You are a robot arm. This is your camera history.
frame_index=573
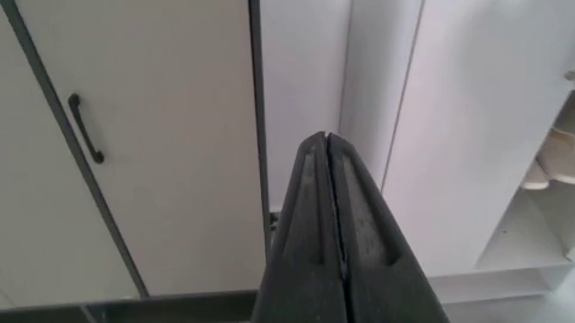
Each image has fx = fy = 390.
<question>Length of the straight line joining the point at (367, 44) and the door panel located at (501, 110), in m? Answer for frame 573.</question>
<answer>0.203 metres</answer>
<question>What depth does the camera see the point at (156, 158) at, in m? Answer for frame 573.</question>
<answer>0.499 metres</answer>
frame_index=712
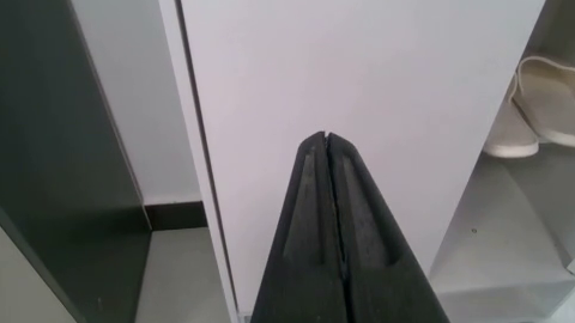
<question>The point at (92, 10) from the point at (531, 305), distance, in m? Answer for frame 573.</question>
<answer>0.991 metres</answer>
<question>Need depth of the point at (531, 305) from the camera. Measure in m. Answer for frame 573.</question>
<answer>0.855 metres</answer>
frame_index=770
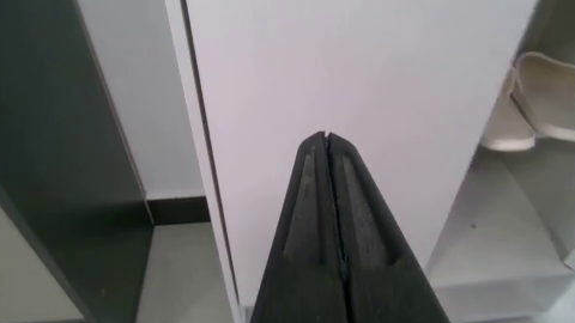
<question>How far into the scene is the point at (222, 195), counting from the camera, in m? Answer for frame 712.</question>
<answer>0.327 metres</answer>
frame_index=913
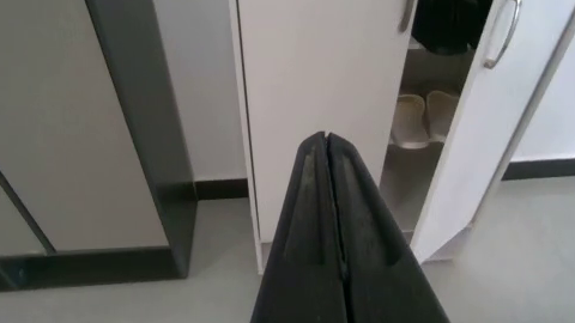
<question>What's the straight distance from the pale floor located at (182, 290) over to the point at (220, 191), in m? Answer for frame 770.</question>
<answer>0.349 metres</answer>
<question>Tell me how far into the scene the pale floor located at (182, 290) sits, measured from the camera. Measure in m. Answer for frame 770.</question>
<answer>0.625 metres</answer>
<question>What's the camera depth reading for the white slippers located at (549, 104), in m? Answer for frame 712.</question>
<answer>0.433 metres</answer>
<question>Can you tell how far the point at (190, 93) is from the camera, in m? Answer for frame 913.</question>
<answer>0.842 metres</answer>
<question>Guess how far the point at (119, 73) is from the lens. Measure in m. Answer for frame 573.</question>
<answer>0.417 metres</answer>
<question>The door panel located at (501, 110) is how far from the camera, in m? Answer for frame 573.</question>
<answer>0.502 metres</answer>
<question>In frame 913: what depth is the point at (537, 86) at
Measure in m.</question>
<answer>0.593 metres</answer>
